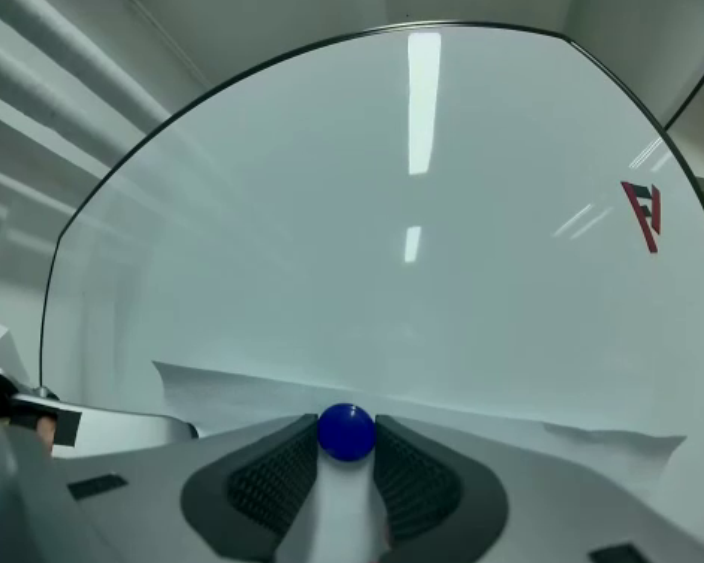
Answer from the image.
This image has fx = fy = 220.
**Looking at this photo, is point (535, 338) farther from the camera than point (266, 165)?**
no

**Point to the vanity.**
not in view

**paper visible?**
yes

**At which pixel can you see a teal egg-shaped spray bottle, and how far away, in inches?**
not in view

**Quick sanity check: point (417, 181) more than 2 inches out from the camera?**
yes

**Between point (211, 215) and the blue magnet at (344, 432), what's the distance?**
7 inches

